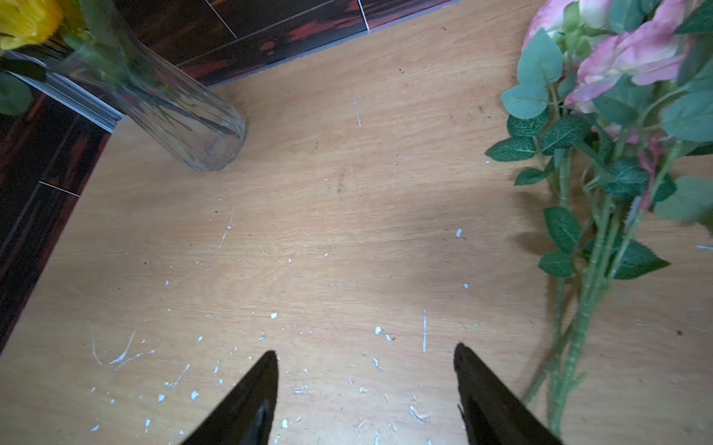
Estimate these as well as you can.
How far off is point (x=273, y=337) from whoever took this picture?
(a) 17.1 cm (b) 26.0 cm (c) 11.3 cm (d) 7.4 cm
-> b
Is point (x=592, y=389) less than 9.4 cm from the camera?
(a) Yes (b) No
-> b
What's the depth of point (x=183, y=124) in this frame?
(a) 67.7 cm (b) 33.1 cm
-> b
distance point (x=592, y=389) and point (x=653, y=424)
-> 3.0 cm
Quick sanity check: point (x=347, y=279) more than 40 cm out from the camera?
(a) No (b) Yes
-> a
